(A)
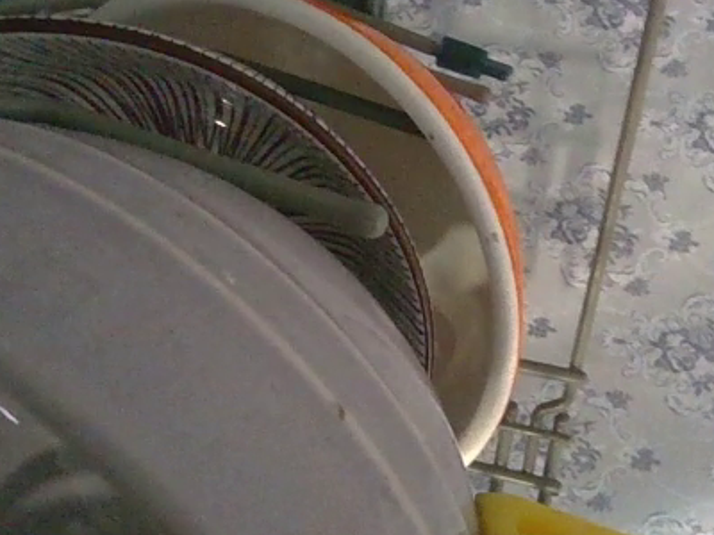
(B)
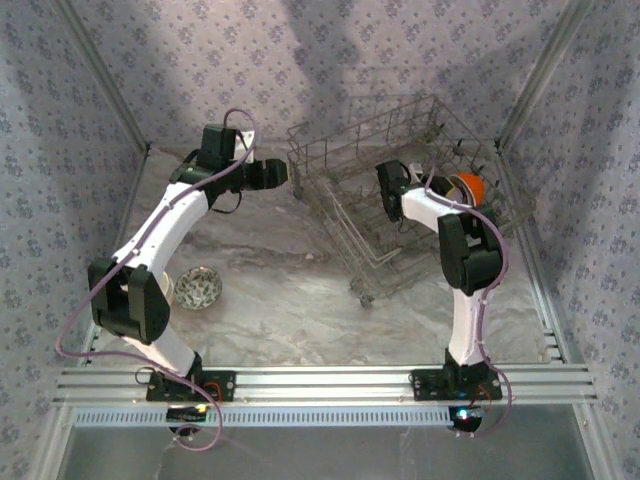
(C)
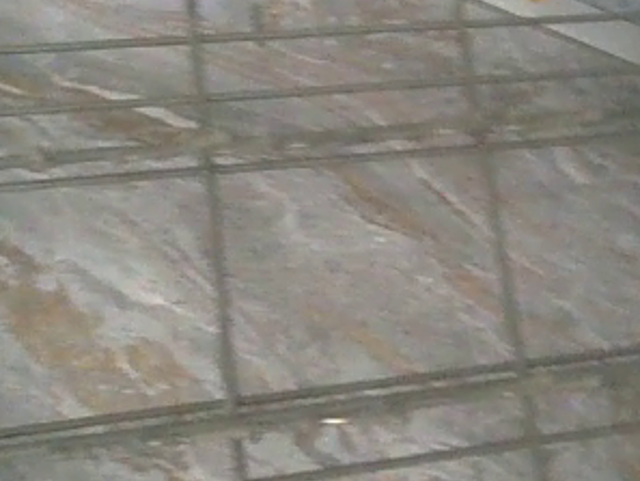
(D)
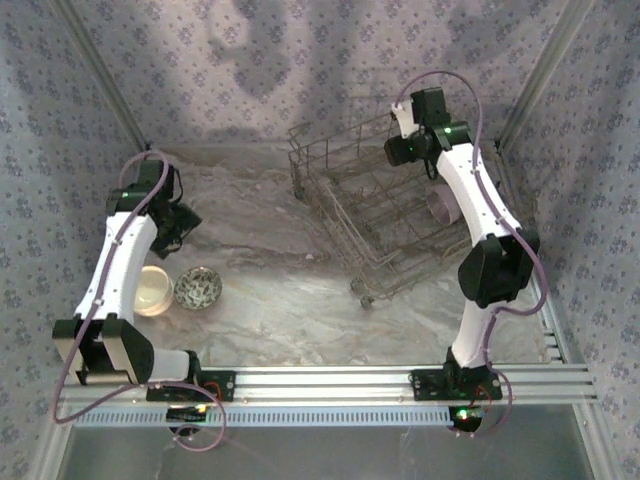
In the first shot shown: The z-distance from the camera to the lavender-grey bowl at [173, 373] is 5.7 centimetres.
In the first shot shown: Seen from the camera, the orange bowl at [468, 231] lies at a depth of 13.6 centimetres.
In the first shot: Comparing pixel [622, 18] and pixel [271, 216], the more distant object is pixel [622, 18].
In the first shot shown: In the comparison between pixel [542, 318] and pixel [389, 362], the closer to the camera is pixel [389, 362].
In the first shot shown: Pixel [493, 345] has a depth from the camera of 13.9 centimetres.
